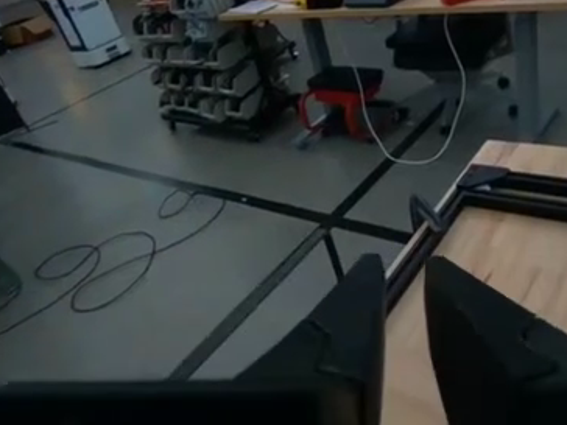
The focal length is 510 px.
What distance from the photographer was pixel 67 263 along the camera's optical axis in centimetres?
269.4

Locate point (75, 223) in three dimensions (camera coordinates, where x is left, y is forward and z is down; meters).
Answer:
(1.152, 3.044, 0.058)

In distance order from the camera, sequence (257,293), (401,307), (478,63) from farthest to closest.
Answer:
1. (478,63)
2. (257,293)
3. (401,307)

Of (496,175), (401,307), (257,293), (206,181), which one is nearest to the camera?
(401,307)

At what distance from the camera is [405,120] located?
3004 mm

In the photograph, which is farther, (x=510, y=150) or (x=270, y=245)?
(x=270, y=245)

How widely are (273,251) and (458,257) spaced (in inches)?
66.37

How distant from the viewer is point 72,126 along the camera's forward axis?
4561 millimetres

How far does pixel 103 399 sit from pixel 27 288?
283.4 cm

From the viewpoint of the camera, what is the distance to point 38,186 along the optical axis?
3.668 m

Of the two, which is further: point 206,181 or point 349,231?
point 206,181

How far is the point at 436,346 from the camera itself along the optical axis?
0.305 feet

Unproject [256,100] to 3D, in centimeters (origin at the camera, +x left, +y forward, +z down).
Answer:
(17.0, 339.5, -74.6)

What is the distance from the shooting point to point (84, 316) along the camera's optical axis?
2.278 meters

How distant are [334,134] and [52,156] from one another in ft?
7.460

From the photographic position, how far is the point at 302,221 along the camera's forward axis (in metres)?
2.428

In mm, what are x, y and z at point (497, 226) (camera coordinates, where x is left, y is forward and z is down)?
(-294, 659, 20)

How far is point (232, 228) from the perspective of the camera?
8.390ft

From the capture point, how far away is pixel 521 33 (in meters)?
2.190

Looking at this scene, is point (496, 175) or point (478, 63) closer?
point (496, 175)

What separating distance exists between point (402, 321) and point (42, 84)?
5971 mm

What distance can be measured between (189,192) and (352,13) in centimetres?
140.3
